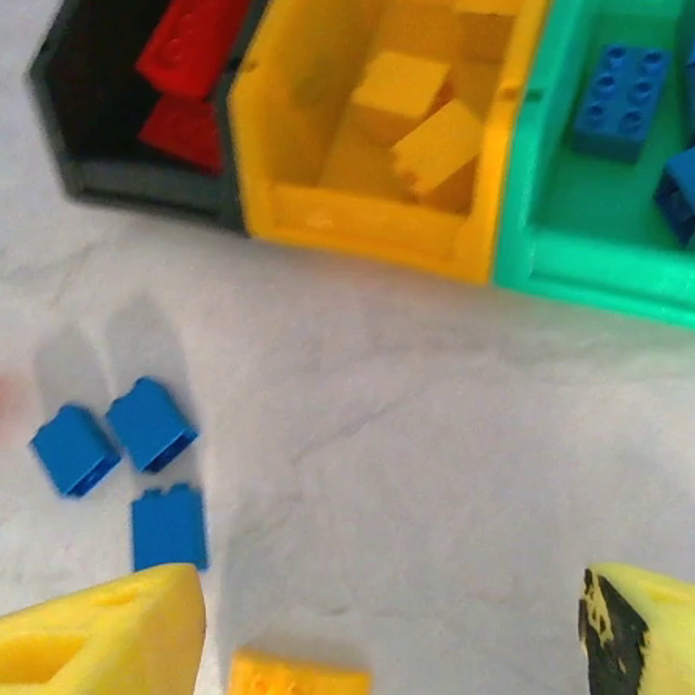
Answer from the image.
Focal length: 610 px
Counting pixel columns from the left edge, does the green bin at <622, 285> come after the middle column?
yes
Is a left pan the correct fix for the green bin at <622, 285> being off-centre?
no
